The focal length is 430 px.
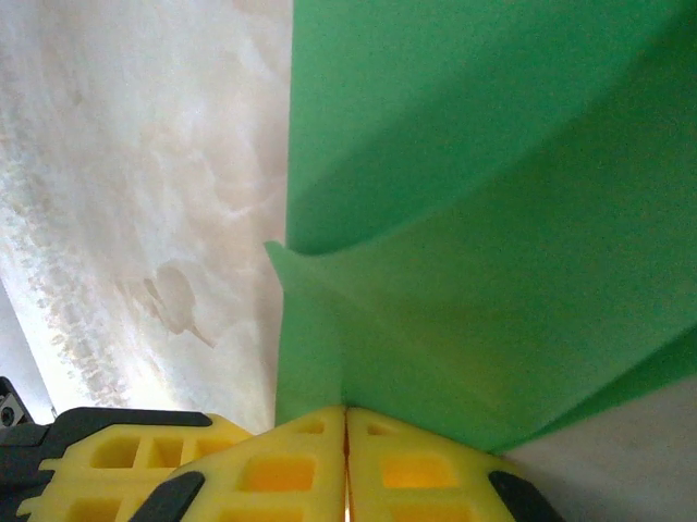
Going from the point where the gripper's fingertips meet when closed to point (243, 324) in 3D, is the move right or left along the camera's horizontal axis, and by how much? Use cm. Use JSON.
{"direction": "left", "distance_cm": 2.9}

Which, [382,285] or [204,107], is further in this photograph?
[204,107]

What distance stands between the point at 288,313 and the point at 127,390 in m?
0.189

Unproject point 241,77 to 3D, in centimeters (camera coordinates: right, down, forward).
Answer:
(-2.1, -3.6, 8.2)

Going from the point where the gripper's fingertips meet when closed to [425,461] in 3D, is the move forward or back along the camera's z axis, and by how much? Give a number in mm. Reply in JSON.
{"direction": "back", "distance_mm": 23}

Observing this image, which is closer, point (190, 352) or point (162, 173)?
point (162, 173)

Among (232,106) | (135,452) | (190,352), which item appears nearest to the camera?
(232,106)

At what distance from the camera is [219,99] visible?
8.9cm

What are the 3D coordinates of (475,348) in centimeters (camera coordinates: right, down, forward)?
(1.8, 1.2, 6.2)

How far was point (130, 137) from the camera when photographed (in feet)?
0.415

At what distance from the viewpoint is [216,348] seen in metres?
0.133

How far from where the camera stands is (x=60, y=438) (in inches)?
4.21

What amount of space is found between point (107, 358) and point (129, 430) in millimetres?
158

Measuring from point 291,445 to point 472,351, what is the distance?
0.112 ft

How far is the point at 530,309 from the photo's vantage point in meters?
0.054

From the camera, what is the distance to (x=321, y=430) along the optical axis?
7.9 cm

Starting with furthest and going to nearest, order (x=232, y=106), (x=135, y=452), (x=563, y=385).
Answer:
(x=135, y=452)
(x=232, y=106)
(x=563, y=385)

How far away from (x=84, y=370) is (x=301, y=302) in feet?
1.007

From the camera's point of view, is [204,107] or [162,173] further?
[162,173]

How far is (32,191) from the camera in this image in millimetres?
243

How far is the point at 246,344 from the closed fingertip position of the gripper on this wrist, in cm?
4.0

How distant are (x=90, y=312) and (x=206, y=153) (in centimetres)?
18.5

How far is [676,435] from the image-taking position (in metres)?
0.049

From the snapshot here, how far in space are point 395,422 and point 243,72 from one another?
7.2 centimetres

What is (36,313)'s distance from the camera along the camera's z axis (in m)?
0.407

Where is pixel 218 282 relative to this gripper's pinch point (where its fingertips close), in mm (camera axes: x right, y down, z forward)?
(-36, -31, 24)

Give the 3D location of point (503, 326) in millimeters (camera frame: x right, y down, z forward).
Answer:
(21, 8, 58)
